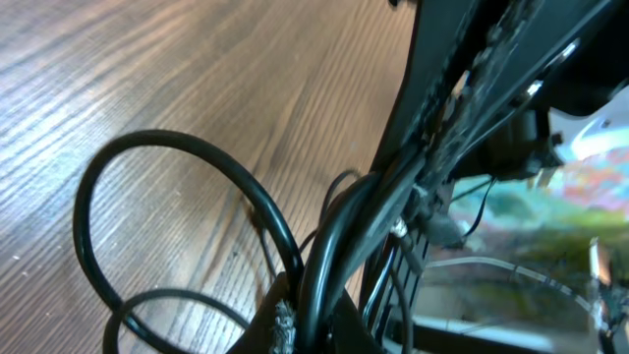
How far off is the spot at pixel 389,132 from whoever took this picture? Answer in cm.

9.4 centimetres

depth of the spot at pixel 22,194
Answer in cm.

18.8 centimetres

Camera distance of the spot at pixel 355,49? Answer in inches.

16.6 inches

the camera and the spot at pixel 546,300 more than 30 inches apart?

yes

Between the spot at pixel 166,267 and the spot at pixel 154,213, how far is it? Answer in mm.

41 millimetres

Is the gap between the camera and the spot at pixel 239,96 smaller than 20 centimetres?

no

